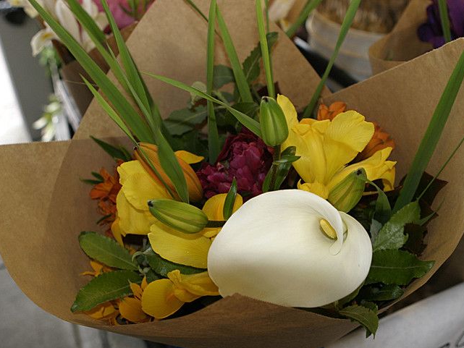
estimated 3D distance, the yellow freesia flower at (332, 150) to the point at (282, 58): 13.5 cm
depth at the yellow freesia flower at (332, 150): 43.4 cm
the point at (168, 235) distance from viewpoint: 41.5 cm
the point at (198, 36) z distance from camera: 53.0 cm
